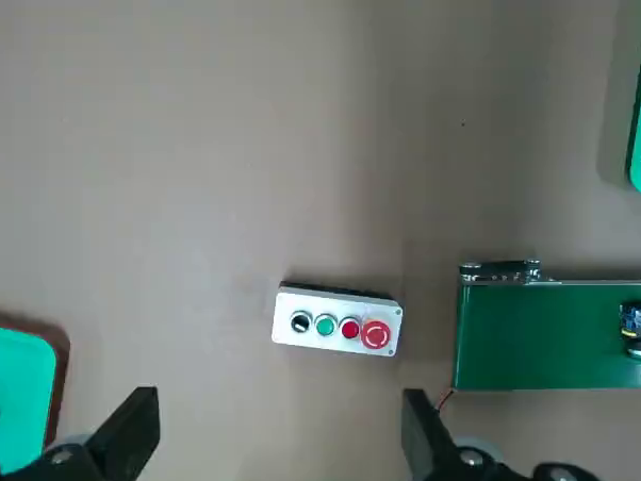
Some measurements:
Measured against the claw, the red button at column 375, row 335 lies right.
The control box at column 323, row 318 is at a depth of 544 mm.
The lateral offset of the control box from the gripper fingertips is 25 mm to the right.
From the lens, the red button at column 375, row 335 is about 536 mm away.
